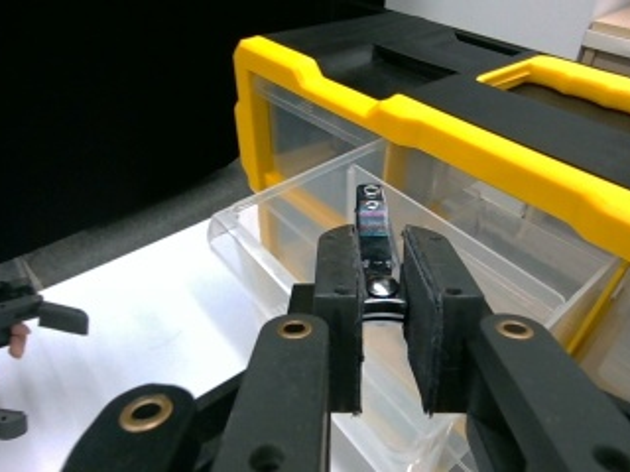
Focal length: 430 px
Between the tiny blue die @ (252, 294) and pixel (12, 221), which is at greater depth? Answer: Tiny blue die not found.
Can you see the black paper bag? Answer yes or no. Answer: No.
